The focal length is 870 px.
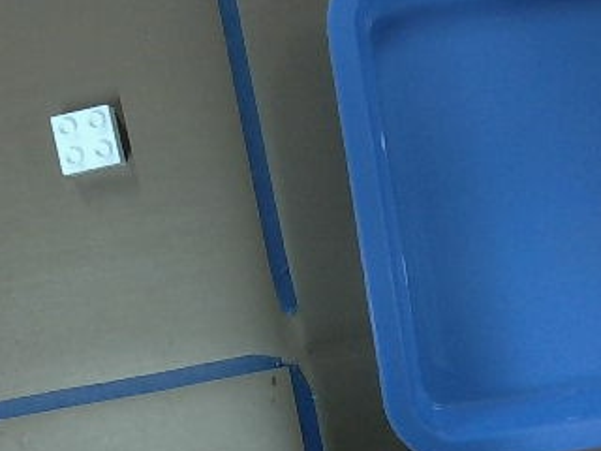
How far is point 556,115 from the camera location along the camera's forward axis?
48.0 centimetres

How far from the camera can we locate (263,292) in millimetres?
480

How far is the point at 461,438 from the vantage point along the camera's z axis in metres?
0.454

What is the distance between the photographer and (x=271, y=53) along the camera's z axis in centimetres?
47.9

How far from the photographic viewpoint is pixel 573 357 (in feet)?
1.583

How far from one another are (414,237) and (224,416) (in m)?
0.144

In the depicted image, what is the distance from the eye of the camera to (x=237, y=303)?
0.480m

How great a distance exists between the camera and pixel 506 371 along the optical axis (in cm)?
48.2

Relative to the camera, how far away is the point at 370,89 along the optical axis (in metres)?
0.475

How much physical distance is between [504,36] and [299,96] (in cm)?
11.5

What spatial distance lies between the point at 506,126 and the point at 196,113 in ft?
0.554

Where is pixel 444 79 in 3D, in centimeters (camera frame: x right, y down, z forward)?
(7.8, -7.9, 47.8)

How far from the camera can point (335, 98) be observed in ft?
1.574

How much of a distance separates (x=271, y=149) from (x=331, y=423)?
0.155 m

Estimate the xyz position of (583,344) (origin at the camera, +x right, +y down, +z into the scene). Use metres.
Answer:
(0.152, 0.064, 0.482)

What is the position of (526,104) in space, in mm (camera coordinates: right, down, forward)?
(122, -66, 480)

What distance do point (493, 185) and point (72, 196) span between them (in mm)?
231

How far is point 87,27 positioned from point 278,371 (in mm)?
219
